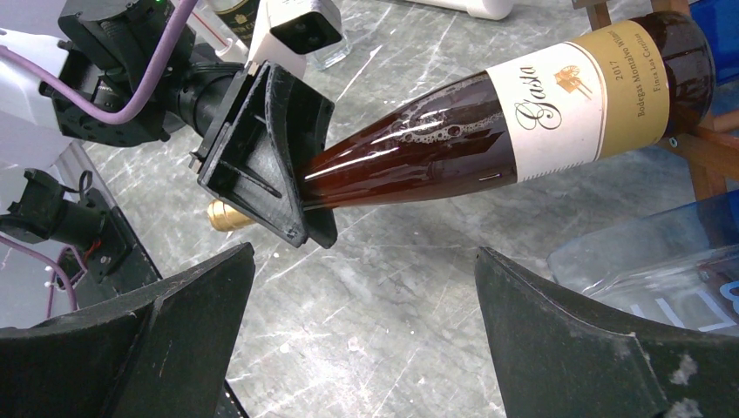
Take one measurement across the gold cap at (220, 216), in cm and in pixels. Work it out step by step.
Real size ≈ 2.8 cm
Opposite edges: (207, 208), (240, 228)
Size in pixels = √((240 - 207)² + (228 - 208)²) = 39 px
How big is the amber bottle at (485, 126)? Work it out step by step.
Real size ≈ 23.9 cm
Opposite edges: (302, 180), (712, 61)
Size in pixels = √((712 - 302)² + (180 - 61)²) = 427 px
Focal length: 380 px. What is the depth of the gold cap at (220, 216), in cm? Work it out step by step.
Distance = focal length · real size / size in pixels = 380 · 2.8 / 39 = 27.3 cm
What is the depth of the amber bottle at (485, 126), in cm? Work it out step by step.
Distance = focal length · real size / size in pixels = 380 · 23.9 / 427 = 21.3 cm
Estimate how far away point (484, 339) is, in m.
0.320
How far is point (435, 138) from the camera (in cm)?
21.7
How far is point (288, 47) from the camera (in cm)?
28.5
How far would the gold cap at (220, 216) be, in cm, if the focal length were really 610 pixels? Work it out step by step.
Distance = focal length · real size / size in pixels = 610 · 2.8 / 39 = 43.8 cm
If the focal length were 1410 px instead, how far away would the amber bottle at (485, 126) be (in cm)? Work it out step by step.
Distance = focal length · real size / size in pixels = 1410 · 23.9 / 427 = 78.9 cm
